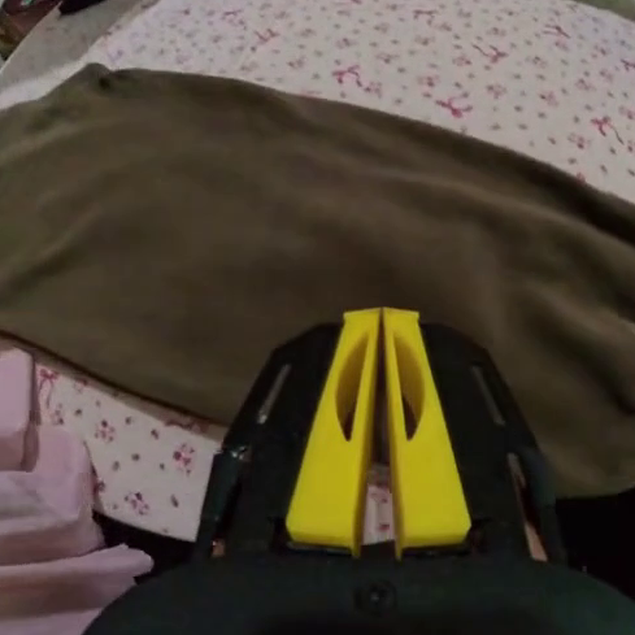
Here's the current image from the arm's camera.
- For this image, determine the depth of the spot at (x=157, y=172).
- It's 0.289 metres away.
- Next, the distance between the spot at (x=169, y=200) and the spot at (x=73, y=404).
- Estimated: 0.190 metres.
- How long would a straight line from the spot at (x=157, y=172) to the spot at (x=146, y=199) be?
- The distance is about 0.027 metres.
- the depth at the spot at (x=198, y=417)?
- Roughly 0.244 metres from the viewpoint.
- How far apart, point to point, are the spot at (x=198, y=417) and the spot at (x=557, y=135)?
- Around 0.372 metres, point to point.
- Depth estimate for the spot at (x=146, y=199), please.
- Roughly 0.285 metres from the viewpoint.
